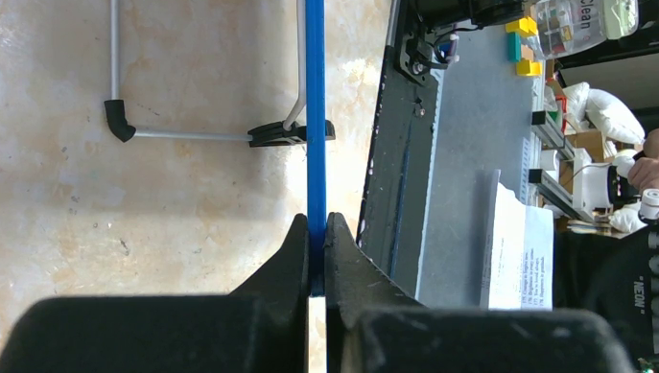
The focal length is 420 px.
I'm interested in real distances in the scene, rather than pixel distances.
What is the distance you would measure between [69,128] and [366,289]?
0.711 ft

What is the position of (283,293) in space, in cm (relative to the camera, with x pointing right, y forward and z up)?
(-0.9, 7.9, -2.0)

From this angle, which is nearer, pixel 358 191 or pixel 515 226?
pixel 358 191

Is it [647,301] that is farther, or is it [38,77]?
[647,301]

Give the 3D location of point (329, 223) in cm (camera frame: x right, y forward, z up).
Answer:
(0.0, 13.1, -1.2)

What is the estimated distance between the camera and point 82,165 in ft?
0.76

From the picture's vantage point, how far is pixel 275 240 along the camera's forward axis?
13.53 inches

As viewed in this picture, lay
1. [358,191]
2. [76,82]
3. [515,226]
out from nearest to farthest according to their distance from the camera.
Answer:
[76,82]
[358,191]
[515,226]

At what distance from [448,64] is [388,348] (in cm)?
58.6

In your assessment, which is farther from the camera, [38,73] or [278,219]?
[278,219]

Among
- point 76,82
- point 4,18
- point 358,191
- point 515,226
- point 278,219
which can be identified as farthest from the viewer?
point 515,226

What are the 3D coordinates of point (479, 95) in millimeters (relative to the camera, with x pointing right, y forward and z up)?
(238, 658, 145)

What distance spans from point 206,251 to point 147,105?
108mm

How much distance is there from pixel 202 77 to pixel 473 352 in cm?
29.2

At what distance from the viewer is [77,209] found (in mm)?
231

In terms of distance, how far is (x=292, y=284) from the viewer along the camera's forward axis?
0.09 metres

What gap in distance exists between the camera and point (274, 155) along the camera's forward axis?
1.122ft

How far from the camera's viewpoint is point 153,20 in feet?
0.86

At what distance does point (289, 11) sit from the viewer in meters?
0.35

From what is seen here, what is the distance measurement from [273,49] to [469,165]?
390 mm

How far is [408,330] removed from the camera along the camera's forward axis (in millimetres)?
33

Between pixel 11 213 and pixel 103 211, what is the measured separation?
0.04 meters

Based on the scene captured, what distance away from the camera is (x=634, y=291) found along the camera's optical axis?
92.4 centimetres
